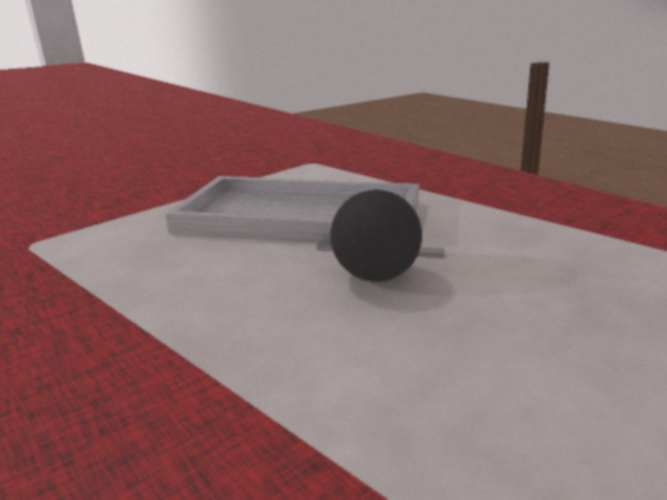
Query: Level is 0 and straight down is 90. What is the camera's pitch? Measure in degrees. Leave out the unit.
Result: 24
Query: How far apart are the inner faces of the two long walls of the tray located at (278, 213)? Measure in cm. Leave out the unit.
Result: 8.3
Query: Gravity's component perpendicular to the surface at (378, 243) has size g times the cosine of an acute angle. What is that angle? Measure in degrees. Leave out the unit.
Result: 77
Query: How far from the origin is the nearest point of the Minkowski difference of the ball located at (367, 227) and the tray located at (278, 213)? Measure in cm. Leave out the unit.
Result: 2.0
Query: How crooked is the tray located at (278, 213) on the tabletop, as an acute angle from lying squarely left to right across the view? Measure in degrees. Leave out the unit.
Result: 14
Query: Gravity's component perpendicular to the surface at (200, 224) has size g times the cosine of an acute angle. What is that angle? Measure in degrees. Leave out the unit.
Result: 90
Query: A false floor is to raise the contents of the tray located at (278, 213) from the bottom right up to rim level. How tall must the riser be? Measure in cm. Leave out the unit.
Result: 1.1
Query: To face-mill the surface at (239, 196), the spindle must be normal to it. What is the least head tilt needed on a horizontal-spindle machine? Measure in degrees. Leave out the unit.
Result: 88
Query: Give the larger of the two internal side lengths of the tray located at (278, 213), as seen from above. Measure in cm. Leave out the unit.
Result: 16.7
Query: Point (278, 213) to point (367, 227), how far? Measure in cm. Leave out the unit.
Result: 15.0
